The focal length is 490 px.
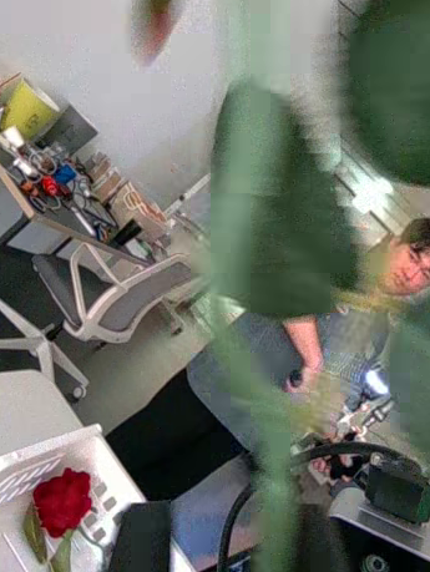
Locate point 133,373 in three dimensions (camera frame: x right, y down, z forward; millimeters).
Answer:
(-578, 624, 3534)

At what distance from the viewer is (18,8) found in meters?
1.926

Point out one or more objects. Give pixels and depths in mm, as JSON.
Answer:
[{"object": "red rose", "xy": [61, 497], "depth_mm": 670}]

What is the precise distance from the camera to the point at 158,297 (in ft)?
7.769

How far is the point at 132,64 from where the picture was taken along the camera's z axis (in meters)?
2.543

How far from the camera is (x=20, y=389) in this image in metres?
0.886

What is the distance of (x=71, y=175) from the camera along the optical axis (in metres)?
2.319

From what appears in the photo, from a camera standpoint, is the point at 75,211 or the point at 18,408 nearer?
the point at 18,408

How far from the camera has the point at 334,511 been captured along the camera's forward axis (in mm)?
162

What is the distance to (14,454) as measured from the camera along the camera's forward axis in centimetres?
57.2

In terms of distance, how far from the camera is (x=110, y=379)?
124.78 inches

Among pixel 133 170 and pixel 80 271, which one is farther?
pixel 133 170

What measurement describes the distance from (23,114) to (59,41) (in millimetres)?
367

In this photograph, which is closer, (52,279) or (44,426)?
(44,426)

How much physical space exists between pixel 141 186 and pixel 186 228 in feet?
1.888

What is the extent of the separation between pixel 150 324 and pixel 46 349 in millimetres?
2320

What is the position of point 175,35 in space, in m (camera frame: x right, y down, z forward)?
(-0.213, -1.341, 2.571)

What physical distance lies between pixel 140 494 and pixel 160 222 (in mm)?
2253
